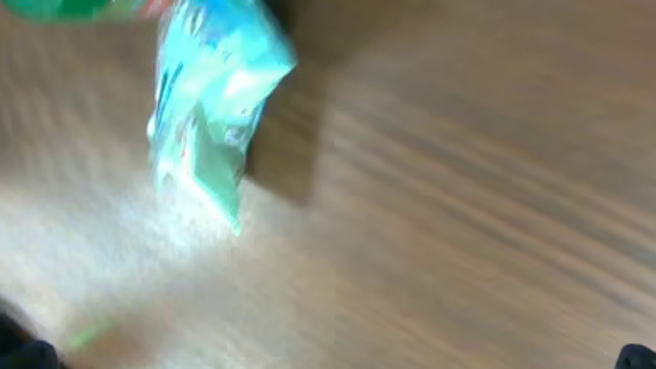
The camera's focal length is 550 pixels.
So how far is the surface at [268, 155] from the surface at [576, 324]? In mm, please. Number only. 164
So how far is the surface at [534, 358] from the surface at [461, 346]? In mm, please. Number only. 33
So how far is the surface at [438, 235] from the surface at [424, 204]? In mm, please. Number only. 15
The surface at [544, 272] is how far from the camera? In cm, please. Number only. 22.3
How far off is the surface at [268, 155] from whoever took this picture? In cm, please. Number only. 28.7
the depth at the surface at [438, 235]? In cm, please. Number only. 24.5
